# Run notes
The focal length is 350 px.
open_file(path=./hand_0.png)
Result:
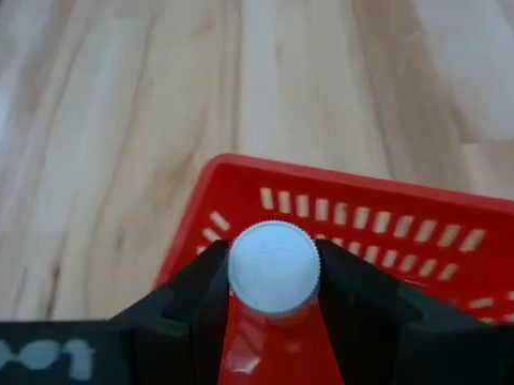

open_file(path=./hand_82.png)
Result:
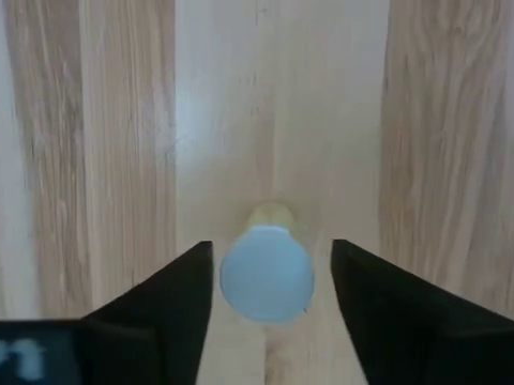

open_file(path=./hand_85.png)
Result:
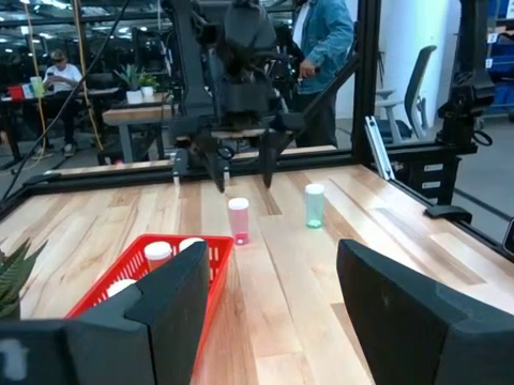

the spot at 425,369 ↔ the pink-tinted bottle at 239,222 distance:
41.5 cm.
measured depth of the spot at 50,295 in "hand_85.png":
39.2 cm.
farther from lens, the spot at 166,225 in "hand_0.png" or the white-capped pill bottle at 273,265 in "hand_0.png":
The spot at 166,225 in "hand_0.png".
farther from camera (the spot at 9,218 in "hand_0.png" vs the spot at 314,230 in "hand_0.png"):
The spot at 9,218 in "hand_0.png".
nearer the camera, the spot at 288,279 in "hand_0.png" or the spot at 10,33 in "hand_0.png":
The spot at 288,279 in "hand_0.png".
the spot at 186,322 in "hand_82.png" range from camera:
7.5 cm.
